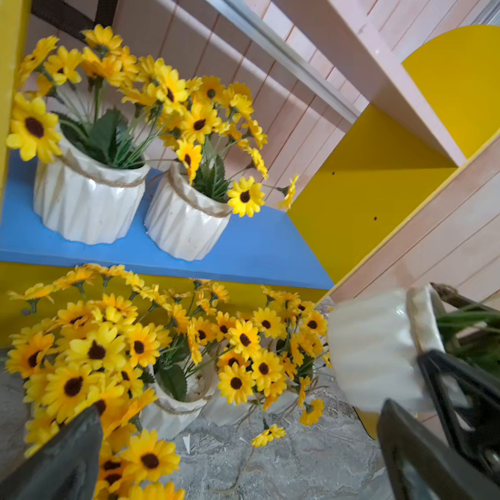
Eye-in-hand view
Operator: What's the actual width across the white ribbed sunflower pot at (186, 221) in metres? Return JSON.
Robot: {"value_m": 0.084}
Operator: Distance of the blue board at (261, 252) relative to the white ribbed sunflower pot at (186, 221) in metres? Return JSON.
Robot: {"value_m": 0.176}
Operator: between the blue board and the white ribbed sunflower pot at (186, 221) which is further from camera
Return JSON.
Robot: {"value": "blue board"}
